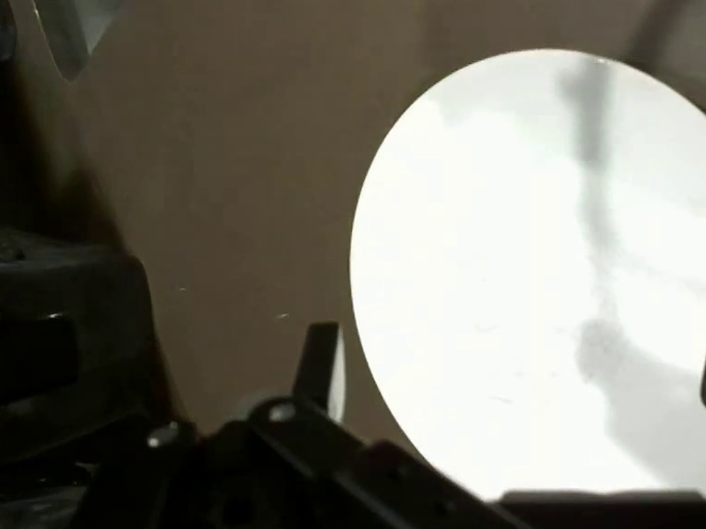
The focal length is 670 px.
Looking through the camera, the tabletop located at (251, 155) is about 43 cm away.
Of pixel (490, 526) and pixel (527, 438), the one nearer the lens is pixel (490, 526).
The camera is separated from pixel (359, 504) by 9 cm.
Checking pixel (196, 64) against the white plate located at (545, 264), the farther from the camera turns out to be pixel (196, 64).
